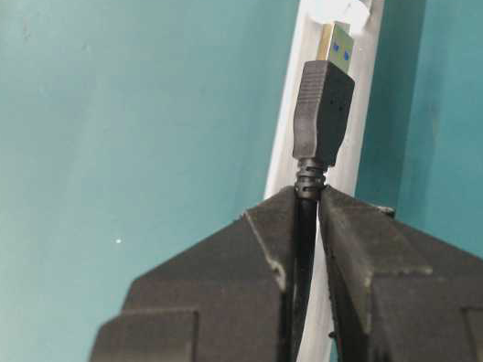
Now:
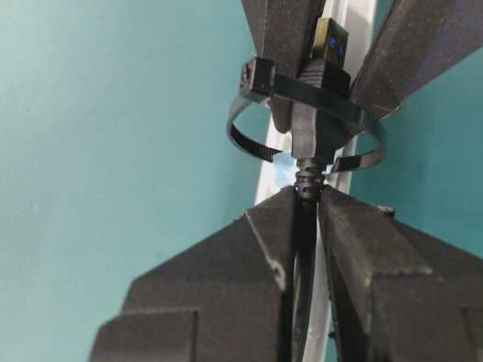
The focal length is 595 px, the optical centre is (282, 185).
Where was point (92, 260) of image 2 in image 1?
[148, 96]
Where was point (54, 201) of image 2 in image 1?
[113, 44]
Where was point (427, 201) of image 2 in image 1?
[453, 55]
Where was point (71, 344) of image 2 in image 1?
[129, 166]
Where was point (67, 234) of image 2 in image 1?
[125, 72]
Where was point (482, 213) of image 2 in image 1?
out of view
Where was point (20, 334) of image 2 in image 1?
[84, 156]
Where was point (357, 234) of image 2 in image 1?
on the gripper
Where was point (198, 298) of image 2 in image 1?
on the gripper
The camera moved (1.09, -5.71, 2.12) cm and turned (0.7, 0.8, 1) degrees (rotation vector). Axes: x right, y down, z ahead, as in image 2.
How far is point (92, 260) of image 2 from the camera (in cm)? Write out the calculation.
Same point in image 1: (148, 96)
Lens distortion: small
Without the rotation = (148, 96) rotated by (-0.7, -0.8, -1) degrees = (138, 106)
Disparity in y = 106 - 260 = -154 px
Pixels from centre = 106 - 185 = -79 px
Depth = (focal length * move down - pixels from centre * move ahead) / disparity = (595 * (-5.71) - (-79) * 2.12) / (-154) = (-3397.45 - (-167.48)) / (-154) = -3229.97 / (-154) = 21.0 cm
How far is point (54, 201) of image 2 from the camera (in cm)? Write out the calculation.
Same point in image 1: (113, 44)
Lens distortion: small
Without the rotation = (113, 44) rotated by (-0.7, -0.8, -1) degrees = (102, 54)
Disparity in y = 54 - 201 = -147 px
Pixels from centre = 54 - 185 = -131 px
Depth = (focal length * move down - pixels from centre * move ahead) / disparity = (595 * (-5.71) - (-131) * 2.12) / (-147) = (-3397.45 - (-277.72)) / (-147) = -3119.73 / (-147) = 21.2 cm
